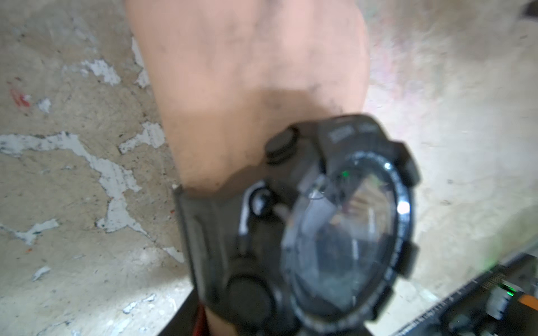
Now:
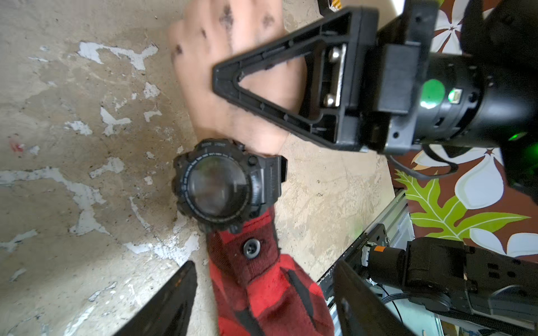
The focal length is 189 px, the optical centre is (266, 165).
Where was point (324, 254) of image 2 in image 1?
[431, 288]
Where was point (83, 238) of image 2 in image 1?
[114, 236]
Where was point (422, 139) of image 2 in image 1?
moved
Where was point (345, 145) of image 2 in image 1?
moved
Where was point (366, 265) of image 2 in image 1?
[496, 316]
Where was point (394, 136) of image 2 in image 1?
moved
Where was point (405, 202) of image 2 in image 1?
out of view
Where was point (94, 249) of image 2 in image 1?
[127, 251]
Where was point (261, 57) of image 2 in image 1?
moved
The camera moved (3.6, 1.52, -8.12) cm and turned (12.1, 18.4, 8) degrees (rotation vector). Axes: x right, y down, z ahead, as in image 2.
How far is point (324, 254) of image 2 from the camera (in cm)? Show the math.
Same point in image 1: (431, 288)
Lens distortion: small, but non-square pixels can throw off triangulation
Estimated depth ≈ 31.4 cm
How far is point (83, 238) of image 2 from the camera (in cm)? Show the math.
Same point in image 1: (114, 236)
Lens distortion: small
With the camera's turn undone = (114, 236) rotated by (-12.1, -18.4, -8) degrees = (-48, 379)
Shift in y = 379 - 238 = 141 px
Pixels from centre = 379 - 165 = 214 px
Depth = (focal length × move down - pixels from centre × move ahead) / shift = (189 × 1.52 - 214 × (-8.12)) / 141 = (287.28 - (-1737.68)) / 141 = 2024.96 / 141 = 14.4 cm
